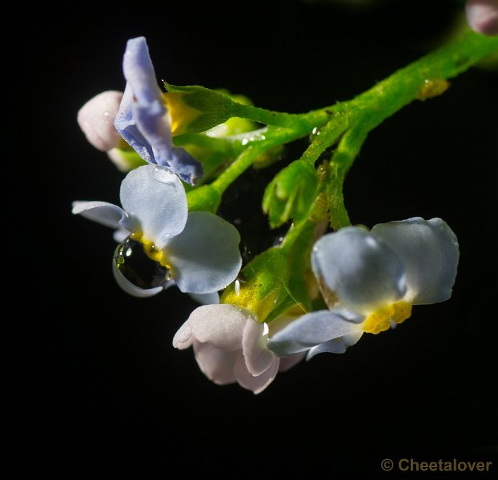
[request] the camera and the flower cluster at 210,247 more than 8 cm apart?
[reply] No.
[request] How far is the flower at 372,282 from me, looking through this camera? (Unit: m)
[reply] Depth: 0.039 m.
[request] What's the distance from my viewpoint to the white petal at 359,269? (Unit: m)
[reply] Around 0.038 m.
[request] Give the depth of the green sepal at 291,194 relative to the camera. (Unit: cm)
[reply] Estimated at 4.0 cm.
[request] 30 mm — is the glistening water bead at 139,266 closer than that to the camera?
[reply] No.
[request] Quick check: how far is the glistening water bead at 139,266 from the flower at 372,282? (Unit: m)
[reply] Straight line: 0.010 m.
